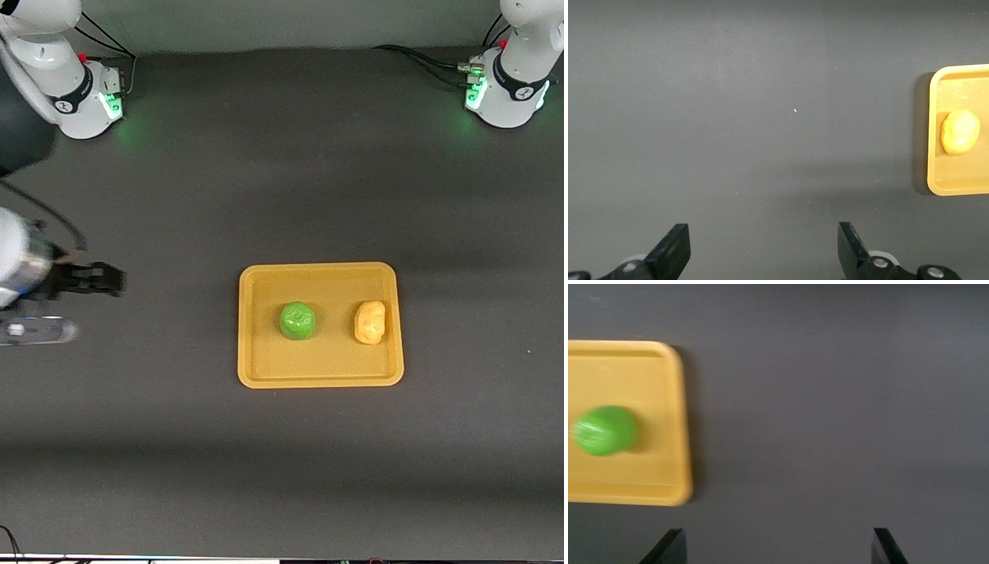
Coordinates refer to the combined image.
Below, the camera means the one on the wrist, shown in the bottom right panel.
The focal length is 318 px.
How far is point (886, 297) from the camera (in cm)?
44.9
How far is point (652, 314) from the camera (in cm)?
47.0
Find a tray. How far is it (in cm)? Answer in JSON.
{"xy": [653, 377], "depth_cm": 49.4}
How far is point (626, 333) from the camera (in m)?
0.48
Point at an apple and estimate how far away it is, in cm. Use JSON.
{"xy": [604, 429], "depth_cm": 45.9}
